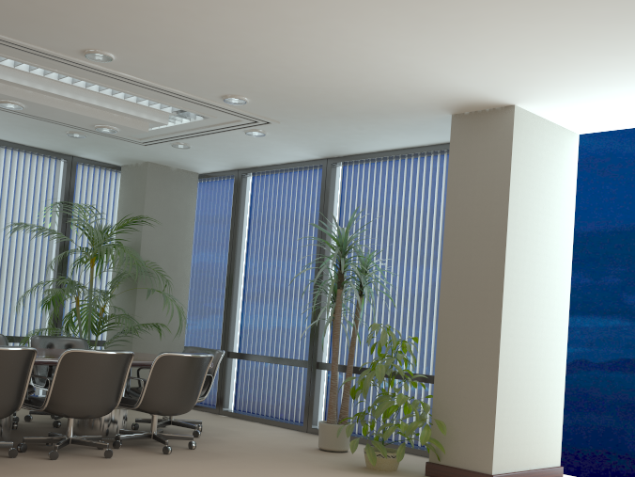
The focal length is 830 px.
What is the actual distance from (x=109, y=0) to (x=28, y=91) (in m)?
2.17

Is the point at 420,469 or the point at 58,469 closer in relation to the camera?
the point at 58,469

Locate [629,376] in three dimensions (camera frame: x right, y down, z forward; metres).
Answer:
(11.39, 5.05, 30.46)

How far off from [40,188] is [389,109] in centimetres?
499

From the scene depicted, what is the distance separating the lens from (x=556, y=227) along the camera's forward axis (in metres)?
7.19

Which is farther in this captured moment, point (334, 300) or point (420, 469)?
point (334, 300)

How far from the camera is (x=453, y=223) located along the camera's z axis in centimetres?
699

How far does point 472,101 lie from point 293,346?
155 inches

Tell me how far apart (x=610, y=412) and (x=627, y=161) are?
932cm

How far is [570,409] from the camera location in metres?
30.9

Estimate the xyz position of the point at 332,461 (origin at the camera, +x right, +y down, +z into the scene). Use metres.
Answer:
(0.14, 1.95, 7.17)

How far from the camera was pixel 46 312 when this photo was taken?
10032mm

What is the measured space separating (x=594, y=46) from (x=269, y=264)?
17.7 feet

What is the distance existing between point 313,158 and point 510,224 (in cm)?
324

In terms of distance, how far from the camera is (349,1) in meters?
4.87

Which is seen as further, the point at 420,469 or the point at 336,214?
the point at 336,214

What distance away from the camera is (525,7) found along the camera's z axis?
4.80 meters

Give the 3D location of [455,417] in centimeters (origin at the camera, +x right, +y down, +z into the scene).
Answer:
(112, 145, 672)

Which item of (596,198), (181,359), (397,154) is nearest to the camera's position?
(181,359)

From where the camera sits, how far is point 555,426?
7.15m

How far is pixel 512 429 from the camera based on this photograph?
6641 mm

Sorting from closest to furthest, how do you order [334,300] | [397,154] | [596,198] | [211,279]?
[334,300], [397,154], [211,279], [596,198]

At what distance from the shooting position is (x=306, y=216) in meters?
9.63
